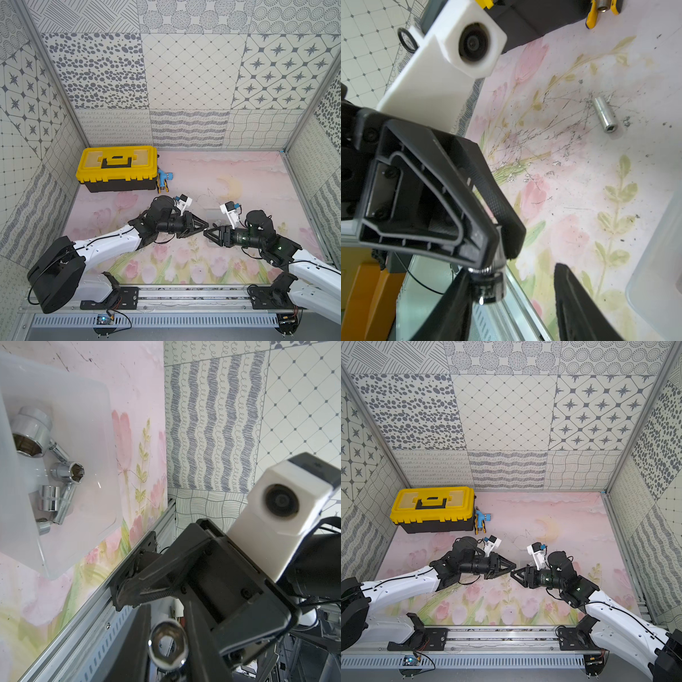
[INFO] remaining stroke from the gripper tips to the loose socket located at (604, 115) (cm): 18.5
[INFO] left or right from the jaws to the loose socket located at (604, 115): right
